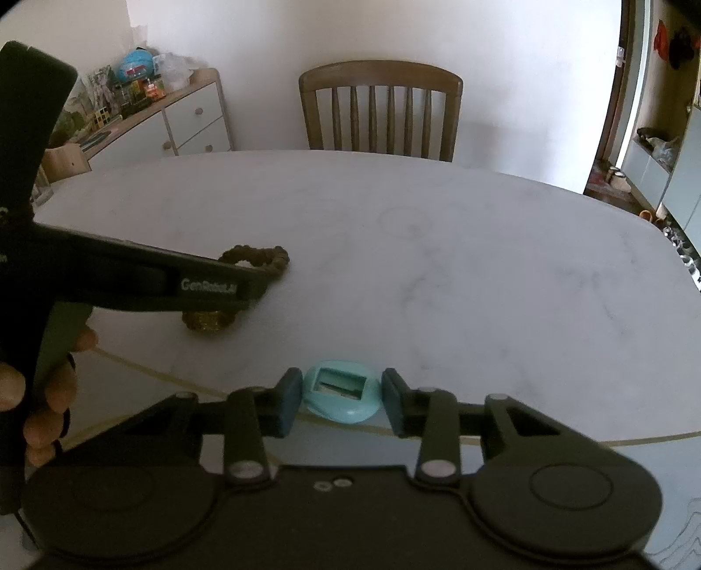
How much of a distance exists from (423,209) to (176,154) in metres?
0.80

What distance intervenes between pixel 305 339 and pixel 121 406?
0.425 ft

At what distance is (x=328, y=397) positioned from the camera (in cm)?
13.0

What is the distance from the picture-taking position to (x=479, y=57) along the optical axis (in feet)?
2.22

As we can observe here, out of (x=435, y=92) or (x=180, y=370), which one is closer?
(x=180, y=370)

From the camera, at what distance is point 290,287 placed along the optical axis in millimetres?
219

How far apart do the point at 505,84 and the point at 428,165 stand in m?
0.73

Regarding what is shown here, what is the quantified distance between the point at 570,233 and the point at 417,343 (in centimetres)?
19.5

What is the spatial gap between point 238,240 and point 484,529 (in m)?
0.26

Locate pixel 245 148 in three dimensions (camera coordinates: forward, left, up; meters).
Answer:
(1.058, 0.357, 0.548)

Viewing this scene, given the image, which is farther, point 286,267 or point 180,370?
point 286,267

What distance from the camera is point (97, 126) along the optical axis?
0.64m

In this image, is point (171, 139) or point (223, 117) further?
point (223, 117)

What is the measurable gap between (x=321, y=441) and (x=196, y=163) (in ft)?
1.27

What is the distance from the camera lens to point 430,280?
0.21 m

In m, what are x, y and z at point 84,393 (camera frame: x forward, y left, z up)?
(0.168, 0.182, -0.066)

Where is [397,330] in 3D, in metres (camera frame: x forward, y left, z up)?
(0.191, -0.032, -0.018)

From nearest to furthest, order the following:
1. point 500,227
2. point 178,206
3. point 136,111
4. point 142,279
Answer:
point 142,279 → point 500,227 → point 178,206 → point 136,111

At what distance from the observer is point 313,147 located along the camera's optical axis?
2.963 feet

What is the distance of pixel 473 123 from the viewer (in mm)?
842

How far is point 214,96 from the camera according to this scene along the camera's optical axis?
85.6cm

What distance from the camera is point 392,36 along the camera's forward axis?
2.267 ft

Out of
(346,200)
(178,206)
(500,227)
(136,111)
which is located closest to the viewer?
(500,227)
